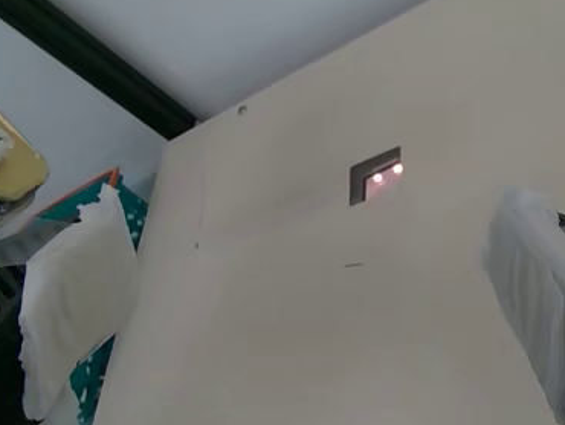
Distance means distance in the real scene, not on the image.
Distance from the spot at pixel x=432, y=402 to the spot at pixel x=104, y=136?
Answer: roughly 29.4 in
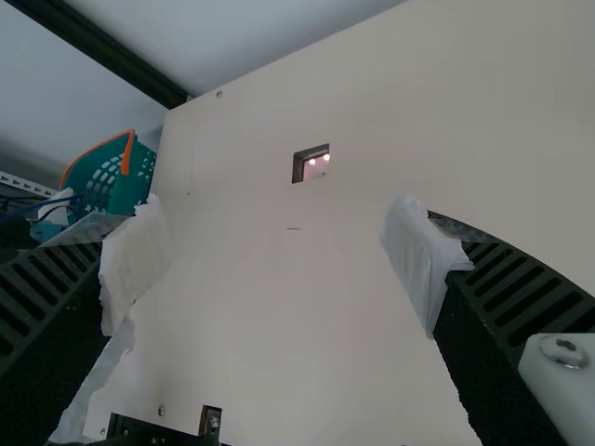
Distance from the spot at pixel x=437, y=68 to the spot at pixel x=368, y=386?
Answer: roughly 15.4 in
